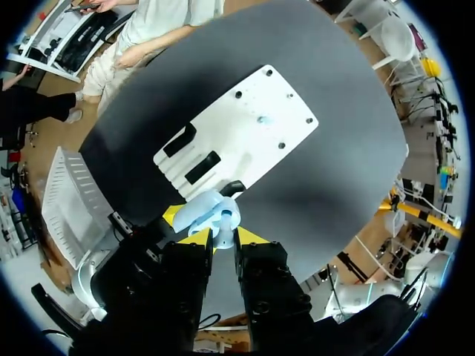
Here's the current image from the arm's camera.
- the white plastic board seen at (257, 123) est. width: 16 centimeters
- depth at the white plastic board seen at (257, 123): 27 centimeters
